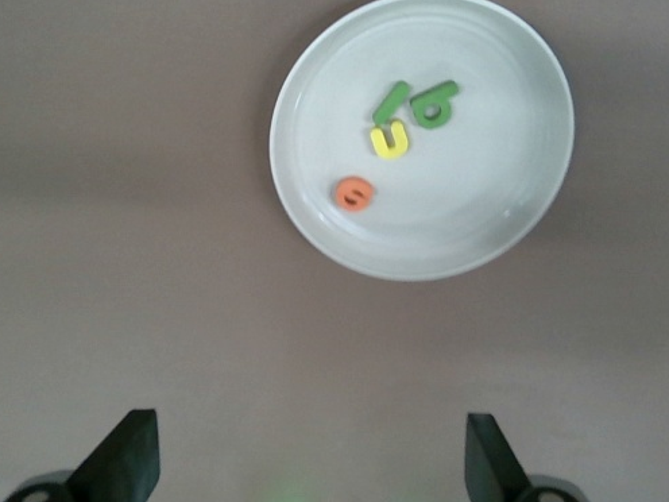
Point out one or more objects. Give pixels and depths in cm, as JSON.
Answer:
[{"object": "beige plate", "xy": [498, 184], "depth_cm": 36.9}]

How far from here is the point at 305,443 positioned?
1.716ft

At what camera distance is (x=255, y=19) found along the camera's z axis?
0.317 meters

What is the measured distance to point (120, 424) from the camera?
0.141 metres

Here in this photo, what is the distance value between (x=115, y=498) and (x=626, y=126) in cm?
37.0

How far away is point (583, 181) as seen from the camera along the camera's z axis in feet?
1.228

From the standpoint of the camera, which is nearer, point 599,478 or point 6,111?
point 6,111

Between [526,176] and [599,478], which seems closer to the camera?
[526,176]

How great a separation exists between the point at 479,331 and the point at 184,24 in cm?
32.7

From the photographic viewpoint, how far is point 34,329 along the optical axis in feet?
1.466

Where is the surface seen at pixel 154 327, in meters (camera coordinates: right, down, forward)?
(-0.151, 0.064, 0.446)

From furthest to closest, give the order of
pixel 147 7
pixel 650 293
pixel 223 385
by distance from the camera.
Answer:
pixel 223 385 > pixel 650 293 > pixel 147 7

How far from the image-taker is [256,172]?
1.218 feet

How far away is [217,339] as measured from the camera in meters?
0.453

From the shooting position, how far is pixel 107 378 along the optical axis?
477mm

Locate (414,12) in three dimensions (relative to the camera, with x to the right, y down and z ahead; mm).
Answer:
(48, -142, 304)

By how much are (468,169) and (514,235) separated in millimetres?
59

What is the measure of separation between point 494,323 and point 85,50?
0.366 metres
